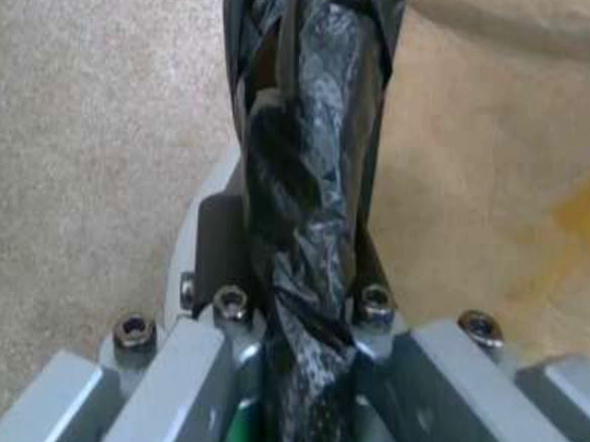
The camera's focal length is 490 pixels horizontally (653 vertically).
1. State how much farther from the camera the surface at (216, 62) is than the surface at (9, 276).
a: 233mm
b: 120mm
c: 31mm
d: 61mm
b
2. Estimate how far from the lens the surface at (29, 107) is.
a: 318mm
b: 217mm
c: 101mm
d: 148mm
a
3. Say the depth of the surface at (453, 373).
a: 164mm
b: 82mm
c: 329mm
b
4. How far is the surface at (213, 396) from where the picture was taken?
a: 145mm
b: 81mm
b
